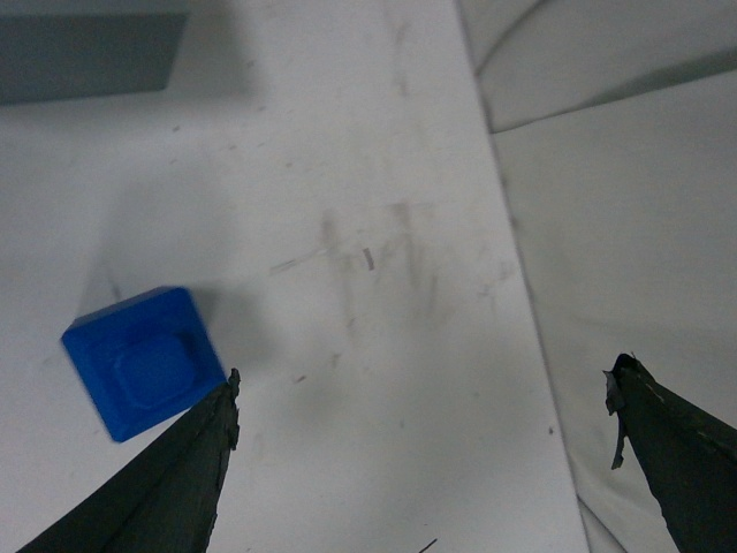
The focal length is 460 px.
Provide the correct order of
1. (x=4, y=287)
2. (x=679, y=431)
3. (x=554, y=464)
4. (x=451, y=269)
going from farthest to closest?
(x=554, y=464) > (x=451, y=269) > (x=4, y=287) > (x=679, y=431)

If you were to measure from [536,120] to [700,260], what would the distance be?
130mm

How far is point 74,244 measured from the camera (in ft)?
0.720

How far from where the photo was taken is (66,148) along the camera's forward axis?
217 millimetres

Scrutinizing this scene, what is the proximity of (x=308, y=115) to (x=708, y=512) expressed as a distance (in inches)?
10.50

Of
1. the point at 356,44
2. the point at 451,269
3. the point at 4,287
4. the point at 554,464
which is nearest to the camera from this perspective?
the point at 4,287

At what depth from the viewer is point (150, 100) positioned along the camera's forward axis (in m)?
0.237

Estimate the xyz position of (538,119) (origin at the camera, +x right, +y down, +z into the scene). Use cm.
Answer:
(10.9, -10.5, 29.4)

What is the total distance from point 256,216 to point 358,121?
0.312 feet

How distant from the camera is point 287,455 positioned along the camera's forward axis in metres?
0.274

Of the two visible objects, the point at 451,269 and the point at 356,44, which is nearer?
the point at 356,44

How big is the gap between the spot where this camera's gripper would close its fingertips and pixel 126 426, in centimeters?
11.9

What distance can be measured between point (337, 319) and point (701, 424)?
8.92 inches

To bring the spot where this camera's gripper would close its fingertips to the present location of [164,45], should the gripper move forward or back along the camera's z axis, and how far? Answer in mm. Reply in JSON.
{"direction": "forward", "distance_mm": 89}

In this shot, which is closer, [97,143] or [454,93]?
[97,143]

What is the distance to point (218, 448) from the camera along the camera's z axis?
8.9cm

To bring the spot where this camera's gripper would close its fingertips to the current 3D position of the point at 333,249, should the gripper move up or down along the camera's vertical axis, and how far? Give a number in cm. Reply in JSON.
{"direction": "up", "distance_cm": 4.3}

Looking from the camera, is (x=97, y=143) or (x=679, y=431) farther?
(x=97, y=143)

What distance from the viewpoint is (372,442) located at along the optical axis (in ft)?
0.995

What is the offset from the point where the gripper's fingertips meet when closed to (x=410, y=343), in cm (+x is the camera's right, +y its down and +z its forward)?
(2.1, 2.0, 21.9)

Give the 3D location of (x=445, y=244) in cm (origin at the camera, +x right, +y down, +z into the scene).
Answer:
(5.5, -2.7, 33.5)

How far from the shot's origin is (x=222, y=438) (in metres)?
0.092

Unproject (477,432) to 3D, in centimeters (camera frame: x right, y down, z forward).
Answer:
(8.3, 11.5, 34.9)

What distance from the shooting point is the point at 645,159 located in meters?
0.237

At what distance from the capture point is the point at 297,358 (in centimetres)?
27.8

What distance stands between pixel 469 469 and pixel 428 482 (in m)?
0.038

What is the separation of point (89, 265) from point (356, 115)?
18.0 cm
